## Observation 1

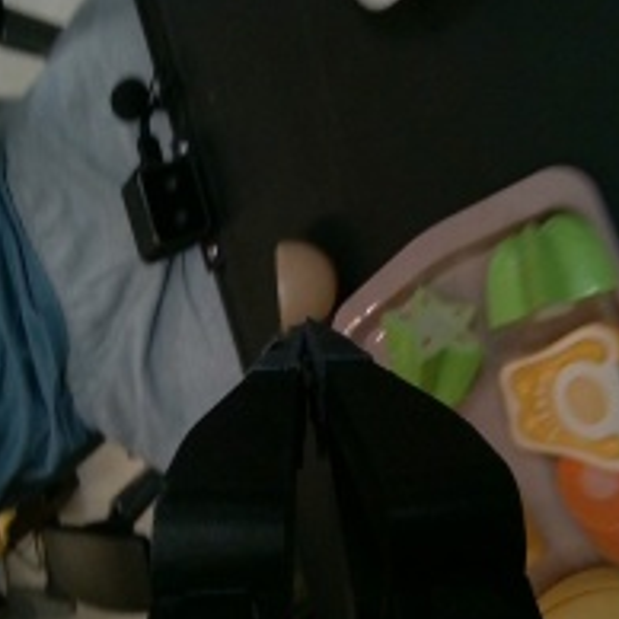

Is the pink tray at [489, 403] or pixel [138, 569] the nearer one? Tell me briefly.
Looks like the pink tray at [489, 403].

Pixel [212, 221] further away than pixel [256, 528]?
Yes.

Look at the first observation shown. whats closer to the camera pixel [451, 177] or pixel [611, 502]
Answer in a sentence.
That's pixel [611, 502].

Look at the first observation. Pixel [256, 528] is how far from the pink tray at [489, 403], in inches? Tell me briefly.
Estimated: 8.8 in.

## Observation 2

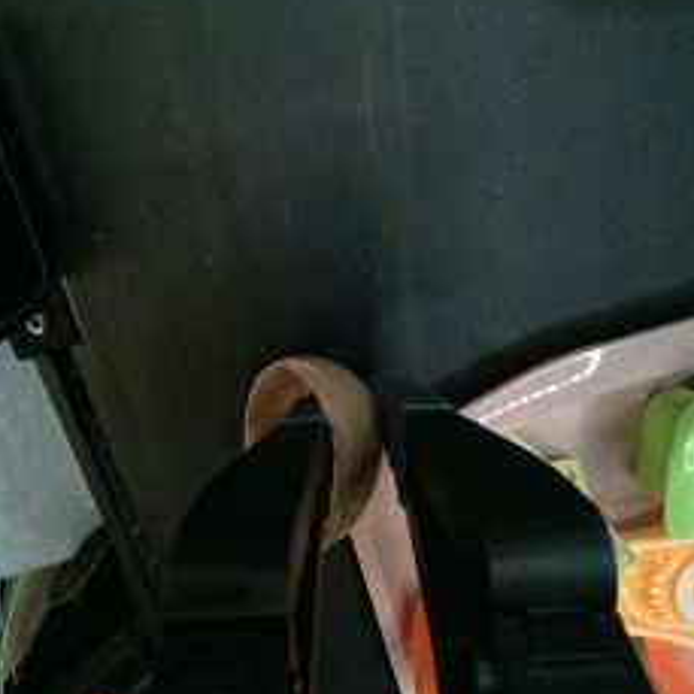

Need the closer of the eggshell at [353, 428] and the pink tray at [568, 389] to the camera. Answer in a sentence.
The eggshell is closer to the camera.

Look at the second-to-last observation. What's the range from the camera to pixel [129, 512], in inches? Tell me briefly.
Approximately 26.0 in.

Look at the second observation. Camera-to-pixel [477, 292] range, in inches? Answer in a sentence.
The camera is 6.4 in from pixel [477, 292].

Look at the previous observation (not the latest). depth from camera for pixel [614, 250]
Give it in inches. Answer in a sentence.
I'd estimate 8.9 in.

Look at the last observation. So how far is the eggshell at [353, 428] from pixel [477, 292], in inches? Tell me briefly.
Around 2.3 in.

